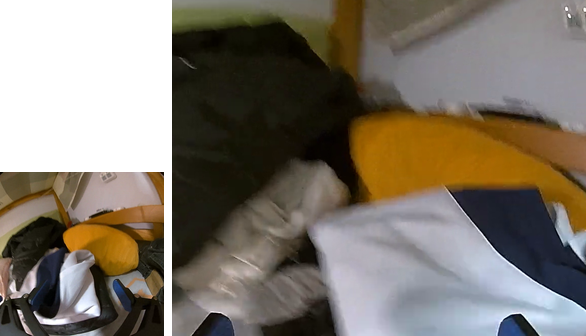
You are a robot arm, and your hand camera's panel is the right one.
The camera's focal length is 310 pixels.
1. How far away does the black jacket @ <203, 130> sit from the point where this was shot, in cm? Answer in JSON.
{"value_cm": 39.1}
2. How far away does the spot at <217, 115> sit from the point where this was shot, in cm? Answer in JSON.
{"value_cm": 41.3}
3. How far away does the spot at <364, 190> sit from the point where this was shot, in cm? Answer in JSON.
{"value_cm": 63.9}
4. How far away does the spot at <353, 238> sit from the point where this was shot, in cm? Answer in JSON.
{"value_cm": 22.8}
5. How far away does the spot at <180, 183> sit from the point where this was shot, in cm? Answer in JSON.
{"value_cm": 34.3}
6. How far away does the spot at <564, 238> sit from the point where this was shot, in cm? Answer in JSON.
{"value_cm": 20.3}
